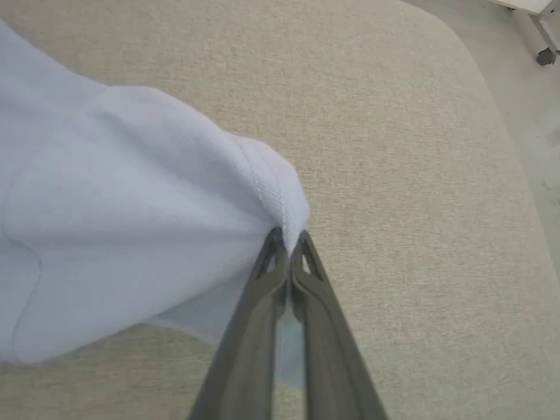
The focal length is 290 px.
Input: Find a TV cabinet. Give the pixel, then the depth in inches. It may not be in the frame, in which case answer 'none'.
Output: none
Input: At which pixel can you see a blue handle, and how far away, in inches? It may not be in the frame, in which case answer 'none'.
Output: none
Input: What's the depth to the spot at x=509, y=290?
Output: about 8.2 in
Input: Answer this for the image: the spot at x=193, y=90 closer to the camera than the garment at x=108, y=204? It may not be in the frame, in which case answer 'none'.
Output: no
